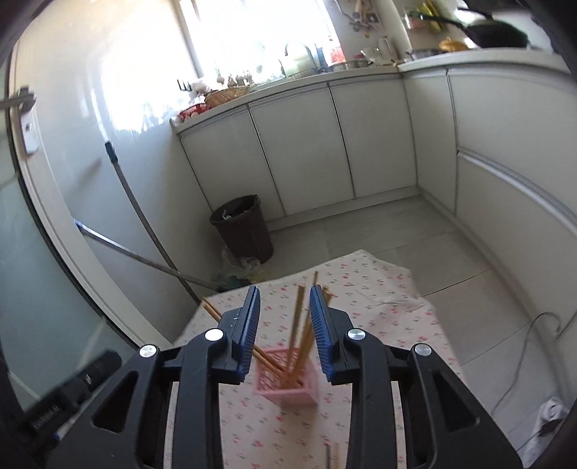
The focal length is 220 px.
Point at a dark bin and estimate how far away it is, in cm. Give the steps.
Location: (243, 232)
Opposite edges: (222, 238), (266, 226)
Size in the image = sqrt((266 - 222)^2 + (238 - 226)^2) = 46 px
Actual size: about 21.3 cm
Distance from the camera = focal length * actual size / size in the image = 220 * 21.3 / 46 = 101.9 cm
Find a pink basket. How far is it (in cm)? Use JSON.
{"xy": [267, 383], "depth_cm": 26.9}
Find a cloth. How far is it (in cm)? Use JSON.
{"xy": [389, 303], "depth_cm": 39.7}
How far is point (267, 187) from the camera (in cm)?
114.7
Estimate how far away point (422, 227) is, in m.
0.943
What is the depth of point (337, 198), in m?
1.184
